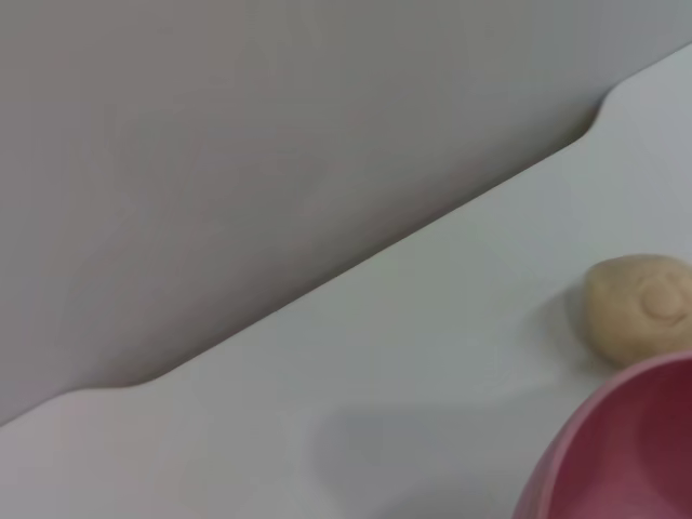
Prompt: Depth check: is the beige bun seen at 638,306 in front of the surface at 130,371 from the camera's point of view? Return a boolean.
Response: true

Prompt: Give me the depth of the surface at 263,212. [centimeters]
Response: 36.7 cm

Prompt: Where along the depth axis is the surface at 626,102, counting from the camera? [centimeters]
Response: 46.1 cm

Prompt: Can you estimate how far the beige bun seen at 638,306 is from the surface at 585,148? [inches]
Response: 6.6 in

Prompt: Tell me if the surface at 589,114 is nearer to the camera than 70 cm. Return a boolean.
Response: true

